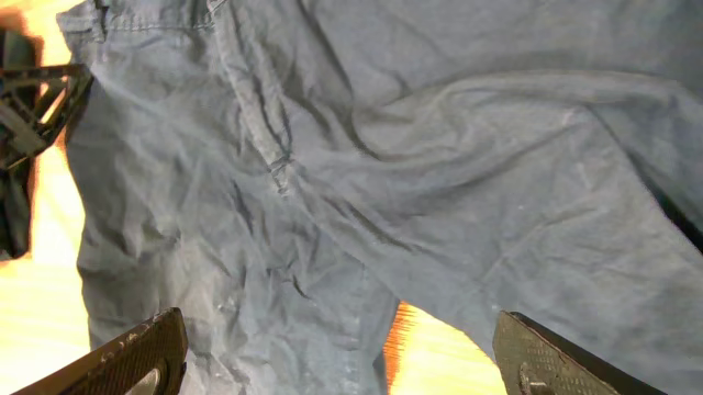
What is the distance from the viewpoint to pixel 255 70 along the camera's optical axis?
0.286 m

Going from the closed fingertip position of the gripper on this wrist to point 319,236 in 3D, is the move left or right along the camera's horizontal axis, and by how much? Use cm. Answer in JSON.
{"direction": "left", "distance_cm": 2.2}

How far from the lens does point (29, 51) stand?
37.8cm

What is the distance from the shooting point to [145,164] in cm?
33.1

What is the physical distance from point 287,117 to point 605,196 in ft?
0.713

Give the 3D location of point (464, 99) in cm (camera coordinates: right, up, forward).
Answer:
(7.5, 6.3, 23.0)

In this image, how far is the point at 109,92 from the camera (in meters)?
0.347

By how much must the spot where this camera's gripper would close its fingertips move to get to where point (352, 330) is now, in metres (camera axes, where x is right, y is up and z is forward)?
(0.003, -0.064, 0.165)

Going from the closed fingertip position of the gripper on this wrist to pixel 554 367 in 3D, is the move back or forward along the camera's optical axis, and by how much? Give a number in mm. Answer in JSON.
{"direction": "back", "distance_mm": 25}

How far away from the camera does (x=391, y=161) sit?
0.248 meters

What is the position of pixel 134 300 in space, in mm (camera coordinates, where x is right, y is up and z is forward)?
(-205, -100, 339)

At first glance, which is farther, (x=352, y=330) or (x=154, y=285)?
(x=154, y=285)

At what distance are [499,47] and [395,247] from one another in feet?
0.475

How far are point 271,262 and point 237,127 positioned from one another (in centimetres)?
11.4

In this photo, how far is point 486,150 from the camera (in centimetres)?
22.6

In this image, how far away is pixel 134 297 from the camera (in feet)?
1.112

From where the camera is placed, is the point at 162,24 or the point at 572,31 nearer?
the point at 572,31

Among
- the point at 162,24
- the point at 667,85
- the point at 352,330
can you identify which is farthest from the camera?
the point at 162,24

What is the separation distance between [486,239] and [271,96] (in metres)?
0.190

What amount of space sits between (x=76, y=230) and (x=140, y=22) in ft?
0.726

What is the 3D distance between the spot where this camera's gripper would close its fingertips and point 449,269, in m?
0.156

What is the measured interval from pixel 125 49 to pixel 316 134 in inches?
8.79

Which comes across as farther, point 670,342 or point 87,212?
point 87,212

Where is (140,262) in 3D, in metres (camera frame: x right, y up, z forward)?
(-0.197, -0.063, 0.336)

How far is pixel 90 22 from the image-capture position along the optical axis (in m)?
0.355

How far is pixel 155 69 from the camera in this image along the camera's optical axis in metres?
0.325

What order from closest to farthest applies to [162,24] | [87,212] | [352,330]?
1. [352,330]
2. [162,24]
3. [87,212]
